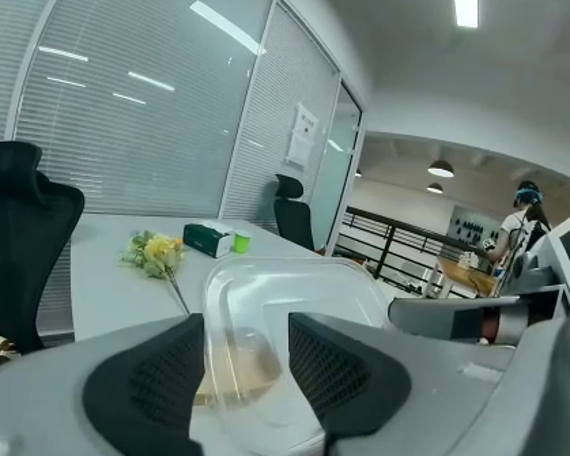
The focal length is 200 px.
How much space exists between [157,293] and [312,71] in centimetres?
195.9

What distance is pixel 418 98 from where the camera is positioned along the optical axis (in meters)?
2.49

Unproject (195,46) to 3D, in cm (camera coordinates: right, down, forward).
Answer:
(-40.1, -89.9, 73.5)

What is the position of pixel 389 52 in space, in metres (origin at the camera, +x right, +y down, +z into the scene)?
(1.821, -2.733, 2.589)

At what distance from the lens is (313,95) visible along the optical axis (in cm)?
163.6

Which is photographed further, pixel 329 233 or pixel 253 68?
pixel 329 233

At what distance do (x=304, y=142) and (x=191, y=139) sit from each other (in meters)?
1.07

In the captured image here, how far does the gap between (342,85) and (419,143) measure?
1634mm

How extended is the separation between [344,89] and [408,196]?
2675 millimetres

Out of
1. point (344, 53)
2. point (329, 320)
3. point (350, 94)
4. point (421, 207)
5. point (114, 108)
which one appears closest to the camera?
point (329, 320)

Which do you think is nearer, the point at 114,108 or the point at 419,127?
the point at 114,108

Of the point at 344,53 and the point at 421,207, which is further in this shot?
the point at 421,207

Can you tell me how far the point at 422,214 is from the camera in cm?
382.3

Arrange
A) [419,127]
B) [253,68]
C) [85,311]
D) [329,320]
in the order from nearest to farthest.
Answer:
[329,320], [85,311], [253,68], [419,127]

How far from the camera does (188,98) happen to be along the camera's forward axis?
0.82m

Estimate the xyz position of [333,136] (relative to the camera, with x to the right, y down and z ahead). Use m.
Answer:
(0.572, -1.006, 2.204)

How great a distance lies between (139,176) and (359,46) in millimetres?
2978

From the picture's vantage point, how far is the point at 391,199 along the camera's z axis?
13.398 feet

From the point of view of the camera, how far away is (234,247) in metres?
0.78

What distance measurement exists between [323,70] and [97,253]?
2177 mm

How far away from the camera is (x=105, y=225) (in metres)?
0.58

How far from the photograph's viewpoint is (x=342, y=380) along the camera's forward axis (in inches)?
2.57

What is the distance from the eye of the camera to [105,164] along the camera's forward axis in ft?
2.04
